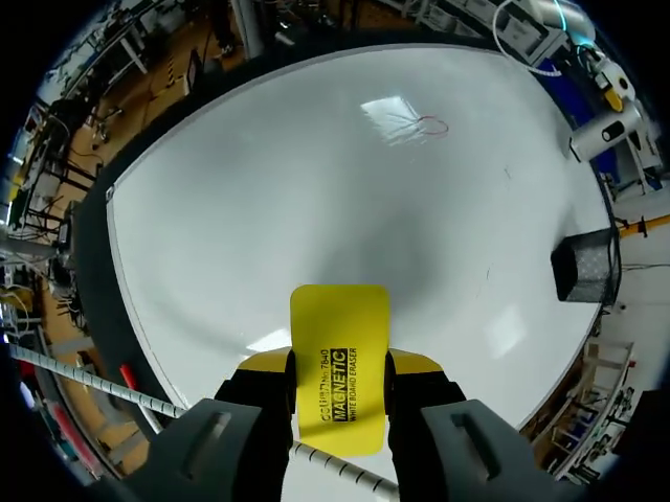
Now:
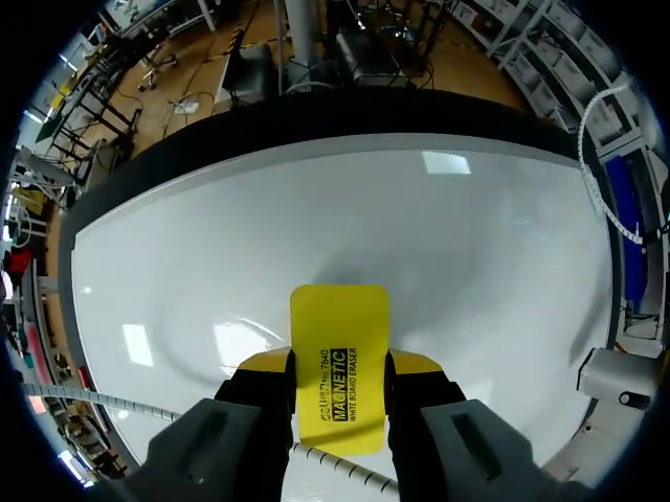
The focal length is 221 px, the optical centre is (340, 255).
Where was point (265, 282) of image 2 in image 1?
[380, 95]
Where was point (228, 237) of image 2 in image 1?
[343, 82]
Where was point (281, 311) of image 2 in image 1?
[396, 105]
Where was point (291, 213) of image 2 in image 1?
[375, 70]
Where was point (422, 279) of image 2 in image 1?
[451, 91]
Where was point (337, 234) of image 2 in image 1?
[403, 76]
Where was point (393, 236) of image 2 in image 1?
[427, 76]
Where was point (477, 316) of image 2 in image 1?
[487, 109]
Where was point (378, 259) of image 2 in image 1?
[427, 84]
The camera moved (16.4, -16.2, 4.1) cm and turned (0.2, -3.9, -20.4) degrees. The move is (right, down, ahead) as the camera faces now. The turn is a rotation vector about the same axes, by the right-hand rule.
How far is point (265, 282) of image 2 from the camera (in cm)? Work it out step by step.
Same point in image 1: (380, 95)
Lens distortion: too large to triangulate
Estimated depth: about 14.4 cm
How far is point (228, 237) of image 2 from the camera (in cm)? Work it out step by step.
Same point in image 1: (343, 82)
Lens distortion: too large to triangulate
Estimated depth: about 14.6 cm
